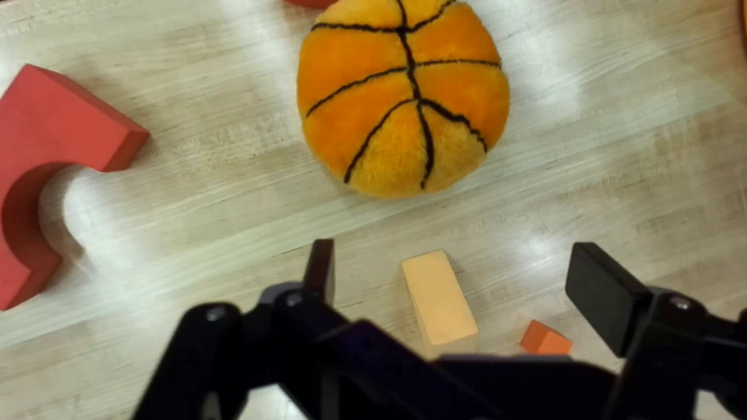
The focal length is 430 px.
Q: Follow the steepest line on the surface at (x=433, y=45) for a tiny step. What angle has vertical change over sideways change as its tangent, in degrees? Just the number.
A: 8
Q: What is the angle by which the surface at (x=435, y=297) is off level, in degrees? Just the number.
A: 46
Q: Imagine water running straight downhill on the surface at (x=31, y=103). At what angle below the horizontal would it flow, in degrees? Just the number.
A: 2
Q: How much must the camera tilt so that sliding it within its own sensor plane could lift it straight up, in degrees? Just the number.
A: 81
